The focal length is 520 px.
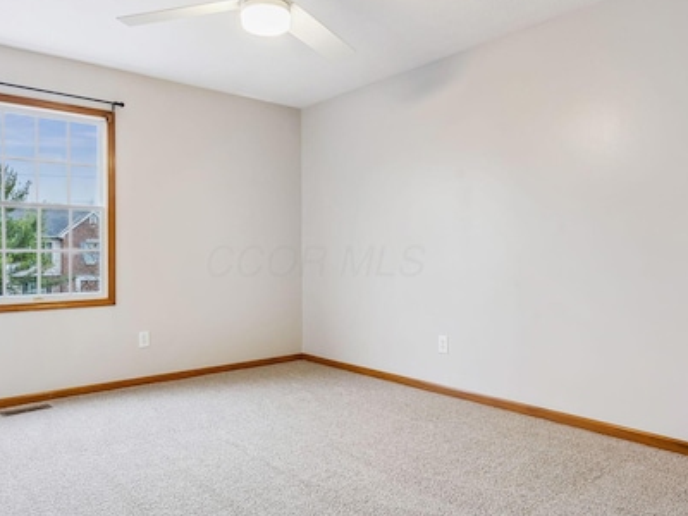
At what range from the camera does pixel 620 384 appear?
3.15 meters

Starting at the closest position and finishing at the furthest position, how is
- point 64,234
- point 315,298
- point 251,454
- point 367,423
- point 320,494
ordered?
point 320,494 < point 251,454 < point 367,423 < point 64,234 < point 315,298

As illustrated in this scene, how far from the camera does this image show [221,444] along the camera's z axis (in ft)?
9.58

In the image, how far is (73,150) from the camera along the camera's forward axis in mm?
3950

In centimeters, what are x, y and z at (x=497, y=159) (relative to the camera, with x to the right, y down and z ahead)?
(105, -68, 370)

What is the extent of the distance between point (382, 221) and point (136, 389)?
2.43 meters

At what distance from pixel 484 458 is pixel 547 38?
2580 millimetres

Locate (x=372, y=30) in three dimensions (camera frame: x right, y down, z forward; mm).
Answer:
(177, -1487, 3445)

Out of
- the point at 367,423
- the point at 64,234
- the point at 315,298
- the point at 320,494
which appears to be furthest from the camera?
the point at 315,298

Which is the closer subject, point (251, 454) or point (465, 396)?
point (251, 454)

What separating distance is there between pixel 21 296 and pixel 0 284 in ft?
0.52

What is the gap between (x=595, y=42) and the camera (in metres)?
3.20

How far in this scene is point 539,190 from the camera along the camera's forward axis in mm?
3483

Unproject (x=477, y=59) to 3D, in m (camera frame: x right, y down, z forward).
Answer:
(0.94, -1.41, 3.79)

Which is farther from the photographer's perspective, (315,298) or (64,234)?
(315,298)

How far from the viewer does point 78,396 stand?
3.83 metres

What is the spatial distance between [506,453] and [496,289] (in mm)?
1200

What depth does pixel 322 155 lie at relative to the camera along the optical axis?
507 cm

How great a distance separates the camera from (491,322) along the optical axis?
3.74 metres

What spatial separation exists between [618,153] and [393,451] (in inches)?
83.7

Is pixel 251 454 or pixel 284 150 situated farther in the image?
pixel 284 150

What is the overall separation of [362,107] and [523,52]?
153cm

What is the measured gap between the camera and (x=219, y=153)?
15.3 ft
